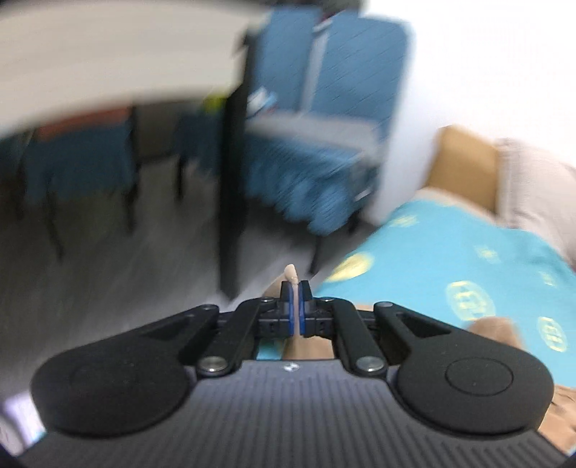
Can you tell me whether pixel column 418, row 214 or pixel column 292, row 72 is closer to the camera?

That's pixel column 418, row 214.

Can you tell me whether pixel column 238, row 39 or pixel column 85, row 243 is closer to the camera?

That's pixel column 238, row 39.

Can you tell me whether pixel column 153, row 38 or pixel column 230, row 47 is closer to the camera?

That's pixel column 153, row 38.

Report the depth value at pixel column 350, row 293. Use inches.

Pixel column 350, row 293 sits about 12.6 in away.

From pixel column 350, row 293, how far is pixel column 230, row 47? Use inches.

Somewhere around 16.4 in.

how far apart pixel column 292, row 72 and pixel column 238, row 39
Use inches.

I get 29.6 in.

